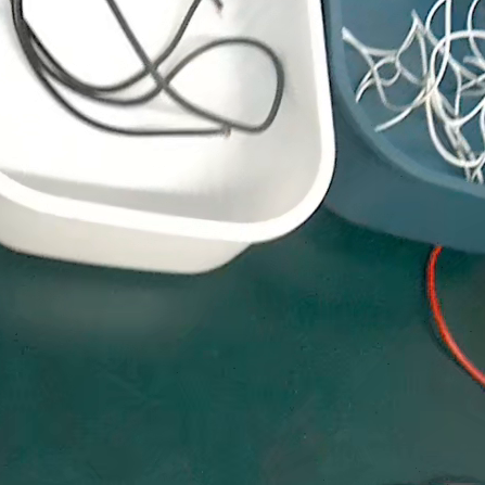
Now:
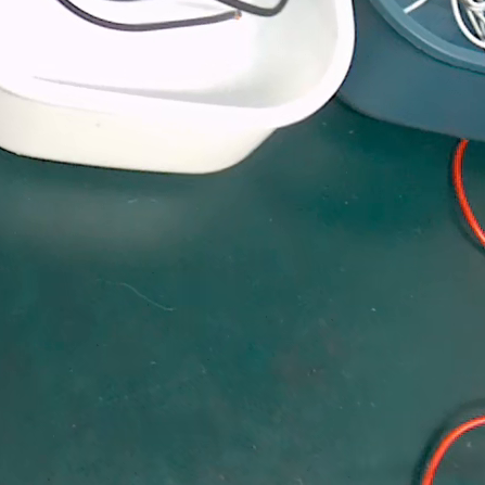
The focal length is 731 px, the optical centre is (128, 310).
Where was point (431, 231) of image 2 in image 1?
[405, 334]
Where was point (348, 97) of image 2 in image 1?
[331, 205]
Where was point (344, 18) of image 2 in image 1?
[326, 138]
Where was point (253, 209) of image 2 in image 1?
[238, 307]
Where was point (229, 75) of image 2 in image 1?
[218, 183]
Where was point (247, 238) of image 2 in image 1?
[231, 335]
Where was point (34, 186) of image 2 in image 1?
[30, 278]
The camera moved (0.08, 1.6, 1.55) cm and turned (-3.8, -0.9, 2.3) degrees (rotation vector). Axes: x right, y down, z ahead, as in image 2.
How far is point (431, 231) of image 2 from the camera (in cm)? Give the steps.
Match in image 1: (405, 334)
Lens distortion: small, but non-square pixels can throw off triangulation
Estimated depth ≈ 34.4 cm
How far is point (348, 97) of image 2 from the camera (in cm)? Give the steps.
Match in image 1: (331, 205)
Lens distortion: small, but non-square pixels can throw off triangulation
Estimated depth ≈ 33.6 cm
